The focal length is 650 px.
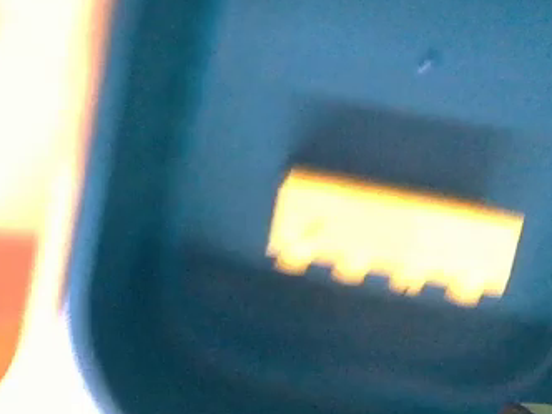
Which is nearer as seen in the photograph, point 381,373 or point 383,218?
point 383,218

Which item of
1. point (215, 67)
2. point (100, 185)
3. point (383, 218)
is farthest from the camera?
point (215, 67)

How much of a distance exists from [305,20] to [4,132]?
102mm

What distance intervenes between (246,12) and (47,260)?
10.0cm

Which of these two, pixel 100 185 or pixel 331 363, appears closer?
pixel 100 185

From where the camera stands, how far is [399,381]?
21.6 cm

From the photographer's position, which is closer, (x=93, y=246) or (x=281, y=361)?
(x=93, y=246)

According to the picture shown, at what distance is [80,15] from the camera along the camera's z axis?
197mm

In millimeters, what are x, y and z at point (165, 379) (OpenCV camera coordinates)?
(-32, 50, 187)

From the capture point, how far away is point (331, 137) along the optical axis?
205 mm

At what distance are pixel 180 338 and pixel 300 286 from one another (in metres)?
0.04

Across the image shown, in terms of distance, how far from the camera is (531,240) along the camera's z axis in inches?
8.34

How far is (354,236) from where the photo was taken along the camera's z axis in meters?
0.18

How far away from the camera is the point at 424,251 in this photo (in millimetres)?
180

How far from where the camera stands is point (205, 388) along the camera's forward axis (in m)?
0.20

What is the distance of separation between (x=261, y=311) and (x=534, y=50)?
116 millimetres

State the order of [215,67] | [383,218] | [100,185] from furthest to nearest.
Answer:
[215,67] > [383,218] > [100,185]

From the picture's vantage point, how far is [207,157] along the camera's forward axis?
204mm

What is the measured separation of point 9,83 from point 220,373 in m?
0.11

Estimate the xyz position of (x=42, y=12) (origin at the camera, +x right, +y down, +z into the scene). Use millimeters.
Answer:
(-73, -61, 197)

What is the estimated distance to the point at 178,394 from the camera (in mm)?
185

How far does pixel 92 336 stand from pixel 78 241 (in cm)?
2.4

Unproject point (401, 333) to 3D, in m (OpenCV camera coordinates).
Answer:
(0.040, 0.040, 0.215)
